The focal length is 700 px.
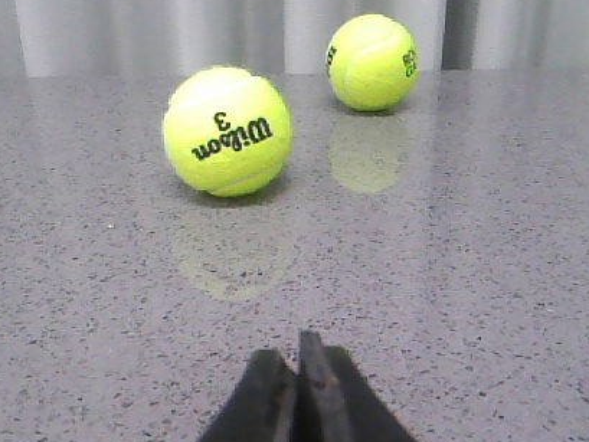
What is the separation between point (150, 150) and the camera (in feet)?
1.543

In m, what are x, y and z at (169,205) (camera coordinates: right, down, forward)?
(-0.068, -0.009, 0.385)

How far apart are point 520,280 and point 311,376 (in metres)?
0.221

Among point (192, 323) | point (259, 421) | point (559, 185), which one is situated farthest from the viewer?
point (559, 185)

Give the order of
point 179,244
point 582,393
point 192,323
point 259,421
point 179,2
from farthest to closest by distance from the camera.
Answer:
1. point 179,2
2. point 179,244
3. point 192,323
4. point 582,393
5. point 259,421

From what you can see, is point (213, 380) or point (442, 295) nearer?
point (213, 380)

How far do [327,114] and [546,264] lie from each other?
0.850ft

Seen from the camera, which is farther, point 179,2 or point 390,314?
point 179,2

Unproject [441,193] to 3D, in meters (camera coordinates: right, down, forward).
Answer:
(0.082, -0.015, 0.393)

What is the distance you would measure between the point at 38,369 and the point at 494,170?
0.283 metres

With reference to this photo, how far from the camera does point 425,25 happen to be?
64.4 cm

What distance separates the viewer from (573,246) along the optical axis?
33.2cm

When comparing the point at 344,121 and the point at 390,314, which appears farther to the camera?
the point at 344,121

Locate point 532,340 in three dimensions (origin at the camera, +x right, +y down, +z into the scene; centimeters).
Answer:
(8.9, 4.5, 26.4)

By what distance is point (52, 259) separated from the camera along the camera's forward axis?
33.0 centimetres

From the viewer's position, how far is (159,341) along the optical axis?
267 millimetres

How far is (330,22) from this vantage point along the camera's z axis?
64.3cm

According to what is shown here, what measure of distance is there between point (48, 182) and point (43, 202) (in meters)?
0.031

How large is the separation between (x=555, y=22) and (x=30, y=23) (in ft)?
1.569

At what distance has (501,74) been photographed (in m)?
0.642

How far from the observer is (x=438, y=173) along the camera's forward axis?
16.63 inches

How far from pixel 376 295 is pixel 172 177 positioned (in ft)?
0.581

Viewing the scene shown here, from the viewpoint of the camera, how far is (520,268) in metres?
0.314
